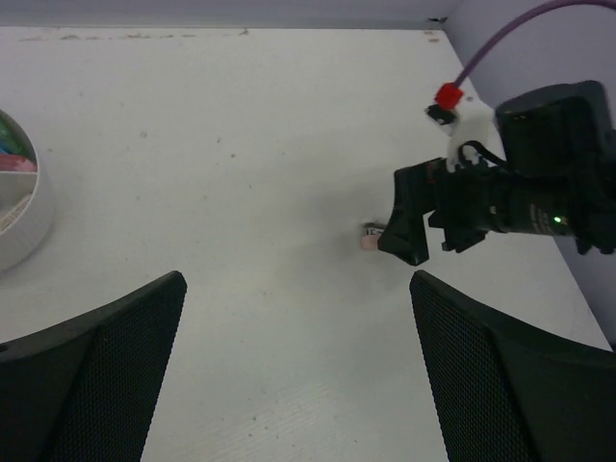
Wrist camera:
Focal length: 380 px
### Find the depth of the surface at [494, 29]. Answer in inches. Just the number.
28.9

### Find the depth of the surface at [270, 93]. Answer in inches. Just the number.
21.3

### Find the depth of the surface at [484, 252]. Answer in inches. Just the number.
23.9

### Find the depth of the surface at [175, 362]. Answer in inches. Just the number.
15.0

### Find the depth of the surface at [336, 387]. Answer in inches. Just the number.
17.2

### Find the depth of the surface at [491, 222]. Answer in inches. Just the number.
13.4

